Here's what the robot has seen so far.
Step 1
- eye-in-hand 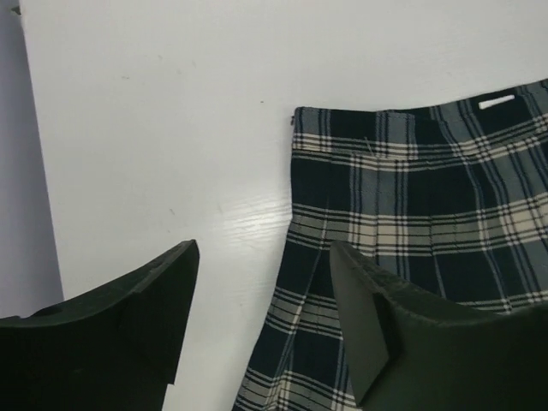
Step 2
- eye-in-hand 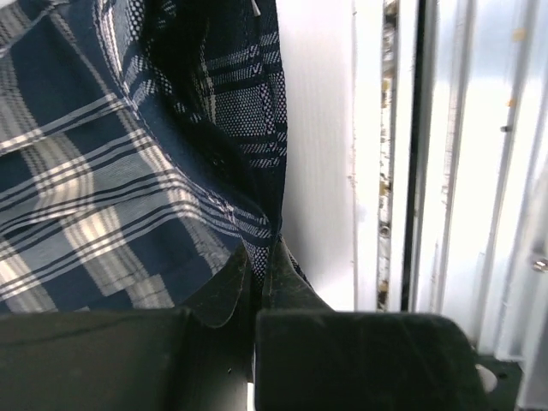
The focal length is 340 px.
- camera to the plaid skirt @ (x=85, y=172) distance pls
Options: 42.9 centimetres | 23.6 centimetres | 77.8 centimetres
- 23.6 centimetres
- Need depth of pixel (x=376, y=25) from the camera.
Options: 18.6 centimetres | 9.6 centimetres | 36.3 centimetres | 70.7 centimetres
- 18.6 centimetres
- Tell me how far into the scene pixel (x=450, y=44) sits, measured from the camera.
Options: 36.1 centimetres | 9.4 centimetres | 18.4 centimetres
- 18.4 centimetres
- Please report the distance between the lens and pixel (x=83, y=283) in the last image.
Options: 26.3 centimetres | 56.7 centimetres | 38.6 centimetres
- 26.3 centimetres
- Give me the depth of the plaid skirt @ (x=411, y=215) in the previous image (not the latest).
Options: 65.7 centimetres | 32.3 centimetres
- 32.3 centimetres
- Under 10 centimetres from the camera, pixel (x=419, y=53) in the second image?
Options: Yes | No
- No
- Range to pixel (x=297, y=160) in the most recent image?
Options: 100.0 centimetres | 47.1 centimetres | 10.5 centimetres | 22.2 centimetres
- 22.2 centimetres
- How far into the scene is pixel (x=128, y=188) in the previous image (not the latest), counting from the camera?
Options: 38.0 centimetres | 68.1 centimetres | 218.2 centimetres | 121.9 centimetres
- 38.0 centimetres
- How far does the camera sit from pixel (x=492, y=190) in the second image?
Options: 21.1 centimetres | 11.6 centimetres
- 21.1 centimetres
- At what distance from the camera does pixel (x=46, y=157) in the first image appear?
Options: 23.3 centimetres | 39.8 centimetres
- 39.8 centimetres
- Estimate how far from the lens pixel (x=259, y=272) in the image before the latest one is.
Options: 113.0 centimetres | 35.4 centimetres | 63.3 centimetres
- 35.4 centimetres
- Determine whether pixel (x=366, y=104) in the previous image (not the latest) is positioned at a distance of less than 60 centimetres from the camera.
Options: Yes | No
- Yes
